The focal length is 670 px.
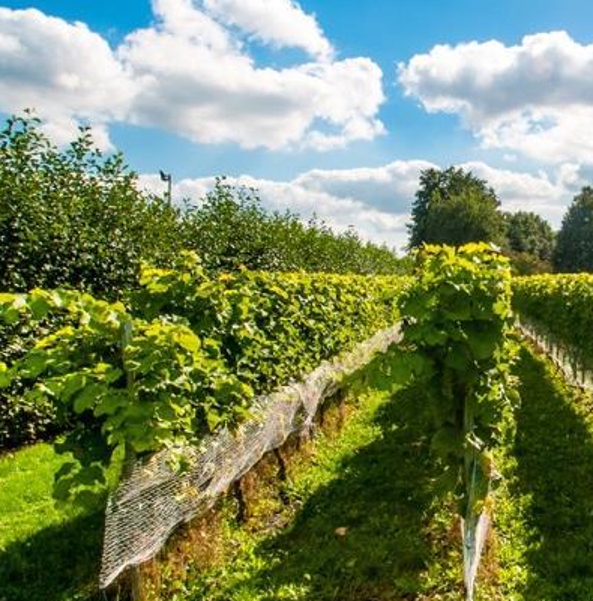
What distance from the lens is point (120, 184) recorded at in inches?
462

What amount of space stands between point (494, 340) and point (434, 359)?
516 mm

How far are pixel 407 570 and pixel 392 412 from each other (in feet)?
18.1

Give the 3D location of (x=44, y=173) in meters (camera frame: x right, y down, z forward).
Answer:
(-3.87, -1.97, 10.54)

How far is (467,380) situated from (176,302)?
100 inches

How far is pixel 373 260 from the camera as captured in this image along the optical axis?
31.0 m

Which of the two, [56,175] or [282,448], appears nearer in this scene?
[282,448]

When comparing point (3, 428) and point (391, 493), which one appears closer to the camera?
point (391, 493)

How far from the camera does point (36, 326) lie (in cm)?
891

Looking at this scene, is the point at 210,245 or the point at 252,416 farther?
the point at 210,245

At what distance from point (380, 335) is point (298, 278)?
640cm

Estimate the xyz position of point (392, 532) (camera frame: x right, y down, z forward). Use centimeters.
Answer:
(91, 215, 639)

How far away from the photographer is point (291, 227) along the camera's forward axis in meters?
20.4

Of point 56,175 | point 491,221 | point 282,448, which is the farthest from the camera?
point 491,221

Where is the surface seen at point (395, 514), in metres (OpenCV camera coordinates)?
(1.00, 2.11, 6.79)

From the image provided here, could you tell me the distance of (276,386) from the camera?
750 centimetres

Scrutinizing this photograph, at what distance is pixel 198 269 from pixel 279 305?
1705 mm

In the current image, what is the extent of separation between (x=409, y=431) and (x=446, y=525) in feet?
11.2

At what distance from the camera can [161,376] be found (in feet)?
15.2

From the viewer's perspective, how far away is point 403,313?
5350 mm

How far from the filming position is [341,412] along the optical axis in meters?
10.7

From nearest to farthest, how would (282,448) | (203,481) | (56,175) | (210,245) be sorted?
1. (203,481)
2. (282,448)
3. (56,175)
4. (210,245)

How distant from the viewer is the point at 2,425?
29.6 feet
